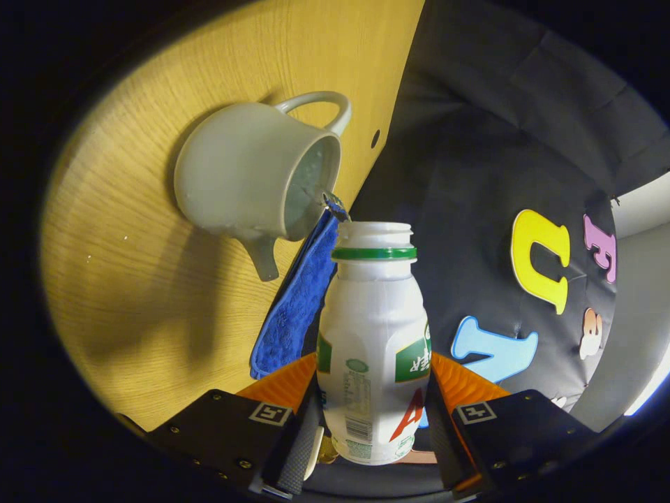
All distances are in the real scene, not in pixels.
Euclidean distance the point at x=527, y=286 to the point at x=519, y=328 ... 12.5cm.
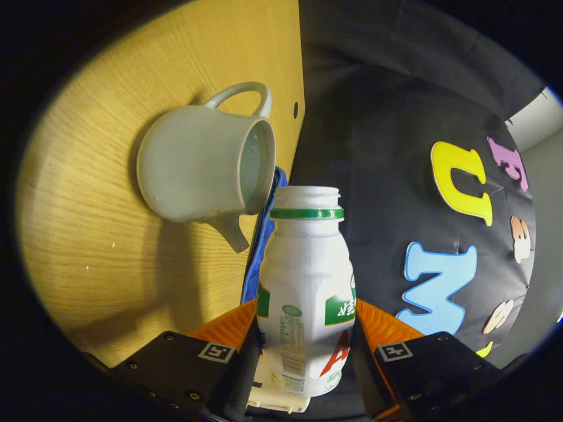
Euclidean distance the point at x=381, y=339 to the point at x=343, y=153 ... 52.7cm.
